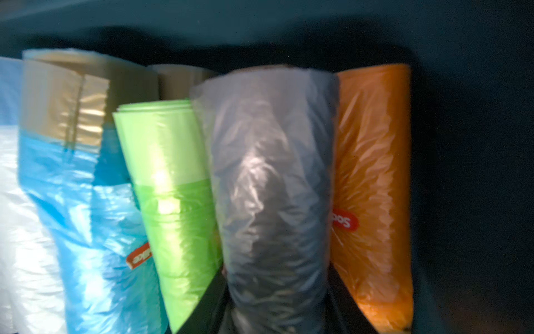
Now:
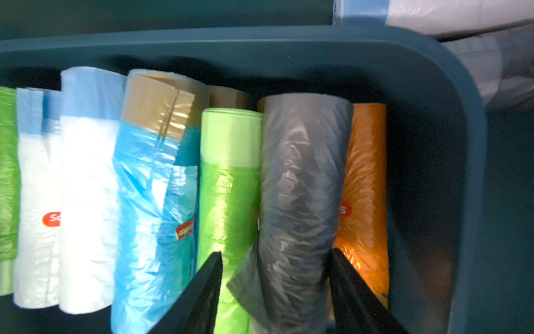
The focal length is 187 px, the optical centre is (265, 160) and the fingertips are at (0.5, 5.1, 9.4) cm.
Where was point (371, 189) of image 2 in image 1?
[387, 194]
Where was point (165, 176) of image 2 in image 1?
[83, 201]
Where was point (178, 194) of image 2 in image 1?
[115, 219]
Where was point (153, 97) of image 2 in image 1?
[49, 91]
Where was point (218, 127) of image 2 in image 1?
[139, 134]
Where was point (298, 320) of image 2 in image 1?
out of view
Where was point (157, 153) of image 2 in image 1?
[67, 171]
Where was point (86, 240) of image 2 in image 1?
[30, 271]
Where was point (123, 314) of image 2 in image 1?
out of view
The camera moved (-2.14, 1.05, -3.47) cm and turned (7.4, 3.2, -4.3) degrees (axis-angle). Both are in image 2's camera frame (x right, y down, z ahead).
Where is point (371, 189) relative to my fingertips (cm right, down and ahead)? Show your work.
Match in image 1: (387, 194)
Lens distortion: small
With the camera's turn undone = (387, 194) rotated by (-7.4, -3.2, 4.3) degrees = (373, 227)
Shift in y = 227 - 189 = 38 px
Pixels from centre = 227 - 160 = 67 px
Depth = (focal length × move down - pixels from centre × move ahead) / shift = (187 × 1.05 - 67 × (-3.47)) / 38 = (196.35 - (-232.49)) / 38 = 428.84 / 38 = 11.3 cm
Right of the camera ≈ 6.4 cm
Down from the camera ≈ 1.6 cm
From the fingertips = (right, down, depth) - fingertips = (6.4, 1.6, 11.3) - (0.5, 5.1, 9.4) = (5.9, -3.5, 1.9) cm
Would the fingertips close on that exact spot? no
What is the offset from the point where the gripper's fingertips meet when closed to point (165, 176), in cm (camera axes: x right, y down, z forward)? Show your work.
Match in image 1: (83, 201)
Lens distortion: small
With the camera's turn undone = (83, 201) rotated by (-7.4, -3.2, 4.3) degrees = (51, 215)
Shift in x = 51 - 165 = -114 px
Pixels from centre = 51 - 265 = -214 px
Depth = (focal length × move right - pixels from centre × move ahead) / shift = (187 × (-2.14) - (-214) × (-3.47)) / (-114) = (-400.18 - 742.58) / (-114) = -1142.76 / (-114) = 10.0 cm
Right of the camera = (x - centre x) × depth / focal length = (165 - 265) × 10.0 / 187 = -5.3 cm
Down from the camera = (y - centre y) × depth / focal length = (176 - 160) × 10.0 / 187 = 0.9 cm
From the fingertips = (right, down, depth) - fingertips = (-5.3, 0.9, 10.0) - (0.5, 5.1, 9.4) = (-5.8, -4.2, 0.6) cm
Would the fingertips close on that exact spot? no
